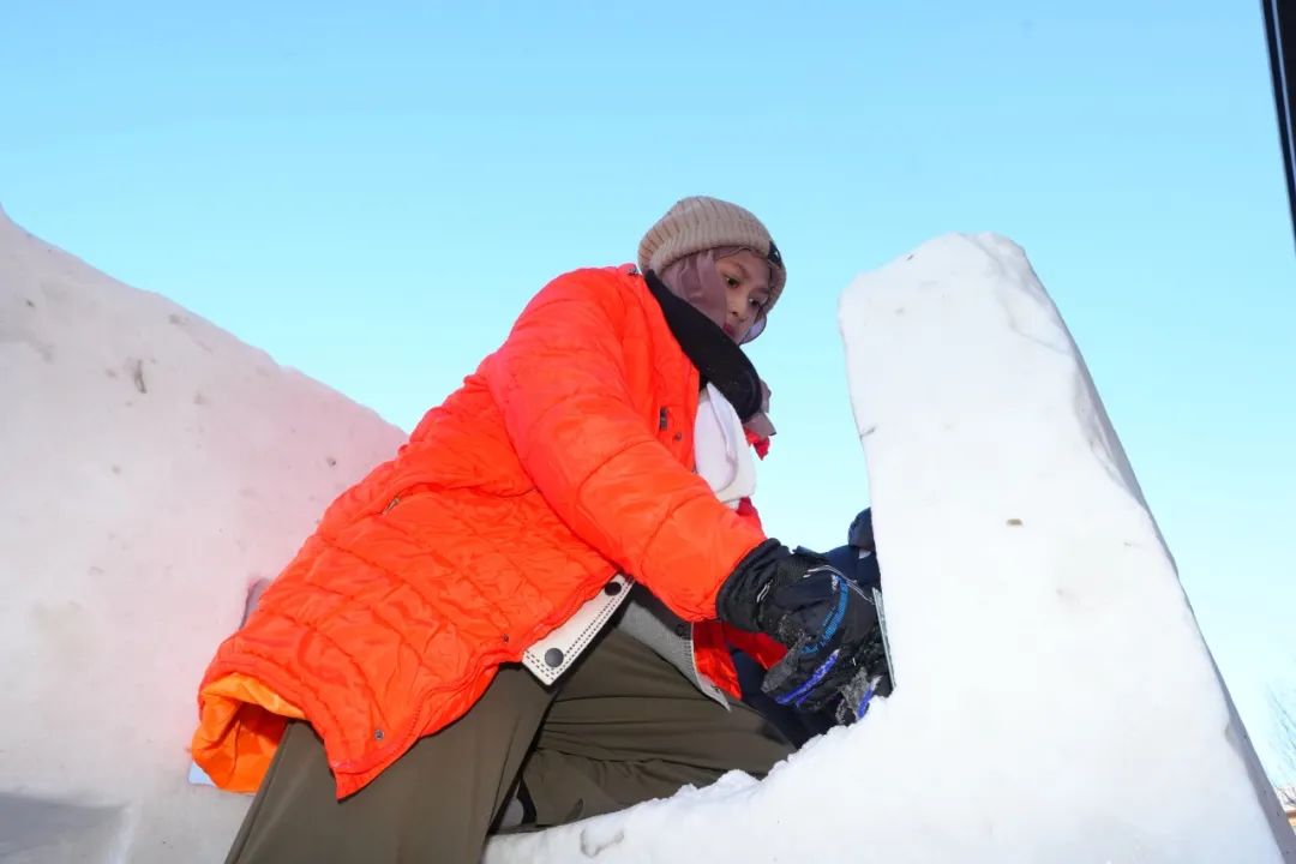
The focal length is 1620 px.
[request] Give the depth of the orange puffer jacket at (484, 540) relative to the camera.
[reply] 2.25m
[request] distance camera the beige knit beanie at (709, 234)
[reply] 2.84m
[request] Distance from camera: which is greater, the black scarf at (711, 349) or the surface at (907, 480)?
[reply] the black scarf at (711, 349)
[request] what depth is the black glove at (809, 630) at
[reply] 1.97m
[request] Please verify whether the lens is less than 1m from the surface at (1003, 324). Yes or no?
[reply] no
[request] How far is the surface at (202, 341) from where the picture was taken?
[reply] 2.90m
